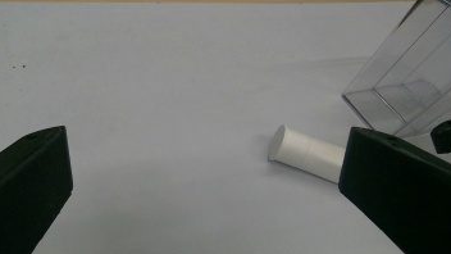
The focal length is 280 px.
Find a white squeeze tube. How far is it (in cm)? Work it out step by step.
Location: (303, 152)
Opposite edges: (302, 168), (312, 138)
Size in pixels = √((312 − 302)² + (168 − 138)²) = 32 px
Actual size ≈ 2.2 cm
Depth = focal length × actual size ÷ size in pixels = 280 × 2.2 ÷ 32 = 19.2 cm
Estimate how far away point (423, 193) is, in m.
0.067
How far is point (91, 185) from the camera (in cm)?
17.3
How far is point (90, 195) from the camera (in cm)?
16.9
